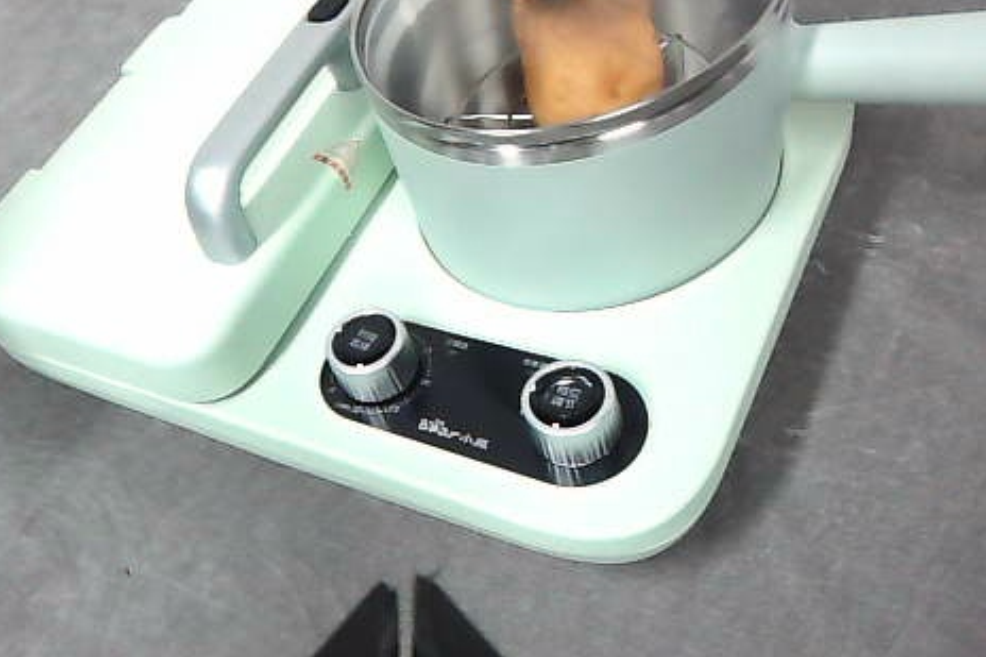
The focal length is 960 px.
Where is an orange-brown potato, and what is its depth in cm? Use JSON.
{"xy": [587, 37], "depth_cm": 34.2}
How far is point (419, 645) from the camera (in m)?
0.104
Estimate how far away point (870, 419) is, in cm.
37.4
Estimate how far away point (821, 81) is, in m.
0.336
